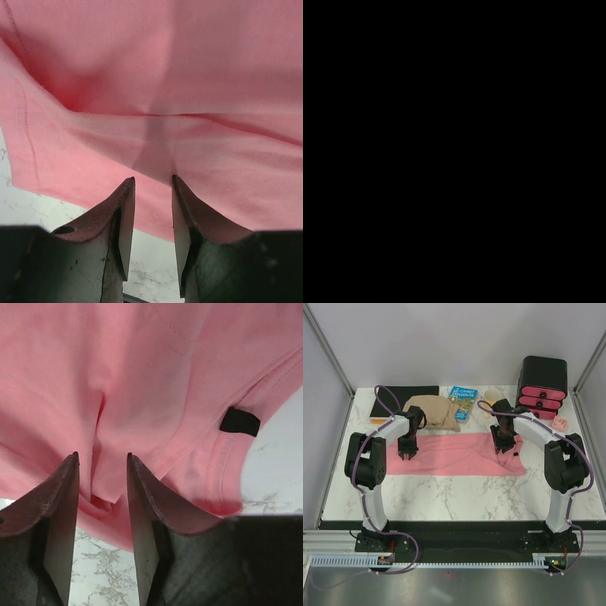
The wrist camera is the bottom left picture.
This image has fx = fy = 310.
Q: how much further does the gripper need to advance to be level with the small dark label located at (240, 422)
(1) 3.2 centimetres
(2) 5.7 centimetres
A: (1) 3.2 centimetres
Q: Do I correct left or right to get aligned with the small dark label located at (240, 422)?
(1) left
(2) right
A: (2) right
